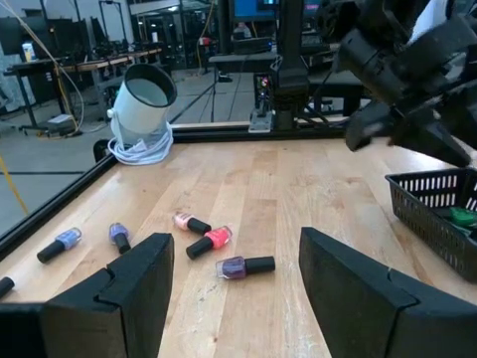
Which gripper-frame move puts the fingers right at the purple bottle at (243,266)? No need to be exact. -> 3 centimetres right; 15 centimetres down; 20 centimetres forward.
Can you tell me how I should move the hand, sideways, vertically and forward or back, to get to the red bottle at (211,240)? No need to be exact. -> 0 centimetres left; 14 centimetres down; 25 centimetres forward.
